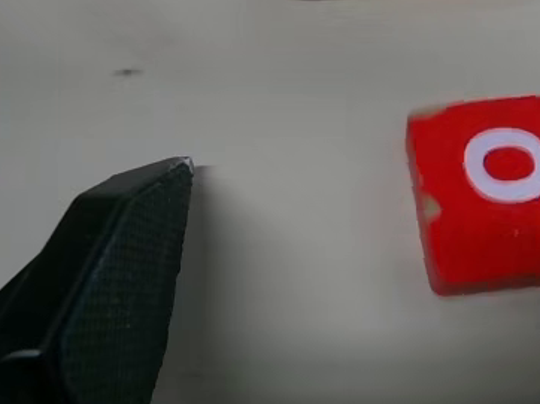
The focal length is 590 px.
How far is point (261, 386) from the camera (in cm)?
8.7
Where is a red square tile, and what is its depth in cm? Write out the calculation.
Location: (518, 204)
Edge pixels: (506, 98), (533, 284)
Span in the image = sqrt((533 - 506)^2 + (284 - 98)^2) = 188 px
Actual span: about 3.1 cm
Distance = focal length * actual span / span in the image = 590 * 3.1 / 188 = 9.7 cm
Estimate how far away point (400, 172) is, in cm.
10.5
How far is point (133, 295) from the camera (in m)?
0.07
